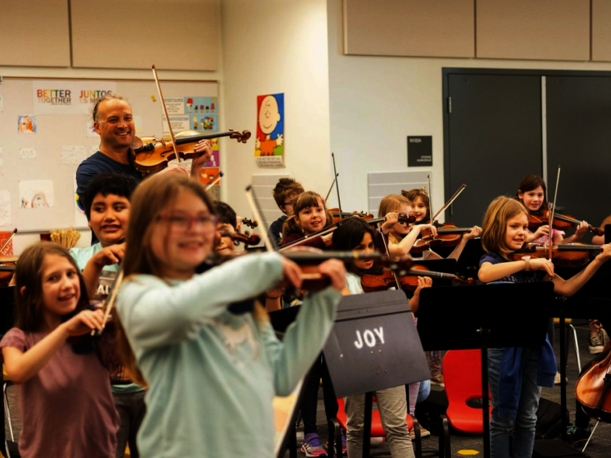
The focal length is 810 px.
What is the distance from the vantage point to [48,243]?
2.33 meters

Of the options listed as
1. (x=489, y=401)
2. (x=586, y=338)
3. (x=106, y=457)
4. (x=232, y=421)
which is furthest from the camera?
(x=586, y=338)

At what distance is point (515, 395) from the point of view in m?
3.37

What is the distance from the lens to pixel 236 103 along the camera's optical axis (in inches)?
278

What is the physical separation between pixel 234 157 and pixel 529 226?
2986 mm

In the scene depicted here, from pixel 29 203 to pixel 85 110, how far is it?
89 cm

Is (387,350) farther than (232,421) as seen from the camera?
Yes

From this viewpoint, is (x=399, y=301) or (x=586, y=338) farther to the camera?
(x=586, y=338)

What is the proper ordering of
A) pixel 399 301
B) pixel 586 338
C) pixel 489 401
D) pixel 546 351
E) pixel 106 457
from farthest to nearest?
pixel 586 338, pixel 489 401, pixel 546 351, pixel 399 301, pixel 106 457

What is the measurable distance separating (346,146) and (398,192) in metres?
0.58

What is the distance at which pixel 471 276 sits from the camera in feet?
16.1

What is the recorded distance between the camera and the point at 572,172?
7.15 meters

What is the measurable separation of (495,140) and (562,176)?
2.60ft

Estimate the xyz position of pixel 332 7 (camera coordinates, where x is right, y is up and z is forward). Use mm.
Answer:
(202, 1652, 6023)

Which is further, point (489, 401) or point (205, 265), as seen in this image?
point (489, 401)

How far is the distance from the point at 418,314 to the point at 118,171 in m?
1.31

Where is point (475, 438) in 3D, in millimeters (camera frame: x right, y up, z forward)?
(864, -1069, 4123)

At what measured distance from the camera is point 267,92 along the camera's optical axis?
6.64m

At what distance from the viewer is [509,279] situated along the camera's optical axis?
11.7ft

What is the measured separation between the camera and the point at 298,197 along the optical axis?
4344mm

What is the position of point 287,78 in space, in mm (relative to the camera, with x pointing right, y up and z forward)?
(-146, 1194, 6409)

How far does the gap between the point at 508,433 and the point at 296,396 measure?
1816mm

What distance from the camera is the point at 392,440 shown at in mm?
3115
